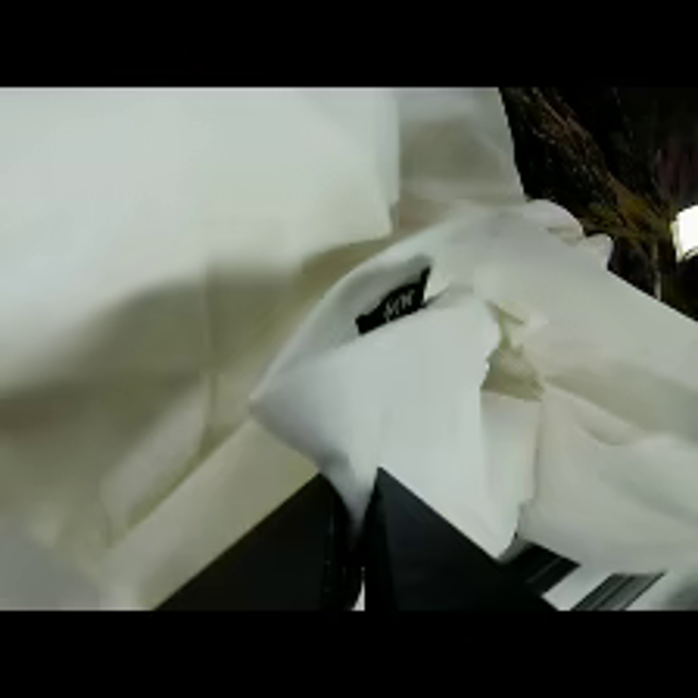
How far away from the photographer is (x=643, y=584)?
1.654ft

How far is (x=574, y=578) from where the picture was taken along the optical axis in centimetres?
48.7

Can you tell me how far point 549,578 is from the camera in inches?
18.84
